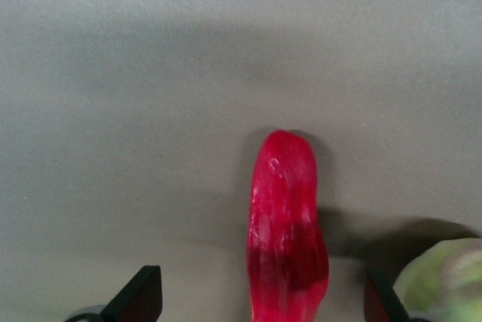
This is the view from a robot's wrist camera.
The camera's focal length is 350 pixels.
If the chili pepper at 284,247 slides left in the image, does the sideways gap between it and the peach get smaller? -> No
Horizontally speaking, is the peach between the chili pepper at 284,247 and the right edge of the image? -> Yes
